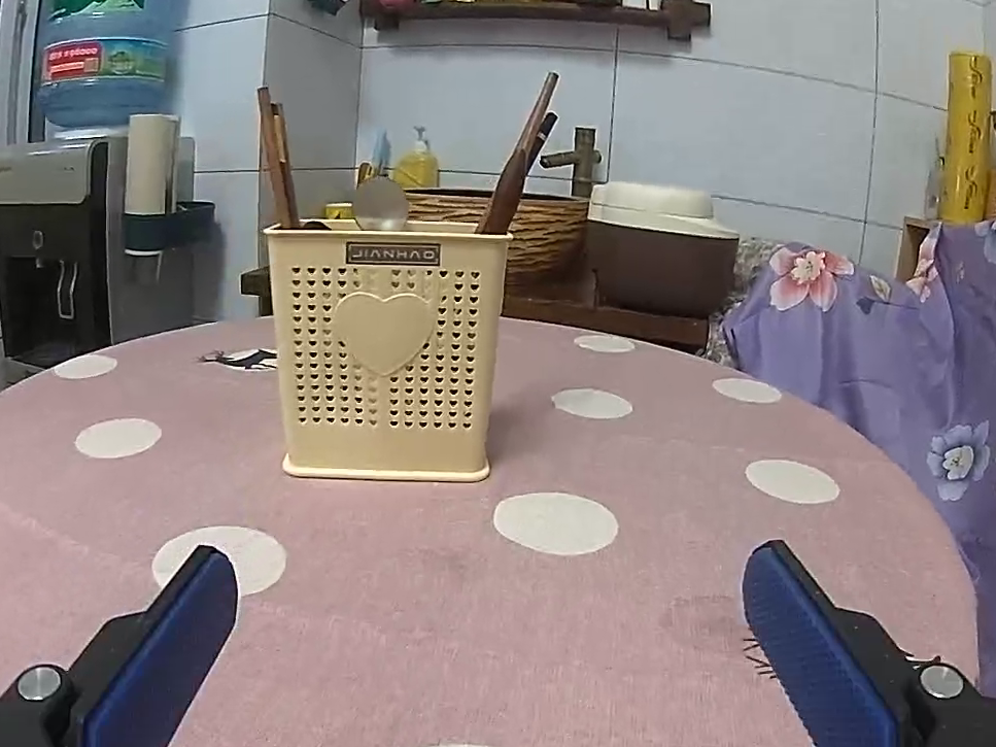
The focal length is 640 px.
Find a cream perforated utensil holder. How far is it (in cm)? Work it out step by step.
Location: (387, 324)
Edge pixels: (277, 347), (496, 352)
Span in pixels = sqrt((496 - 277)^2 + (352 - 347)^2) = 219 px
Physical span ≈ 12.8 cm
Depth = focal length * physical span / span in pixels = 640 * 12.8 / 219 = 37.4 cm
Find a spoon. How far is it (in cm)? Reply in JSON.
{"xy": [376, 203], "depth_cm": 38.1}
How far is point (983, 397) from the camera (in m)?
0.76
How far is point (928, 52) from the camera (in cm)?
102.9
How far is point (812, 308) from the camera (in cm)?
81.4
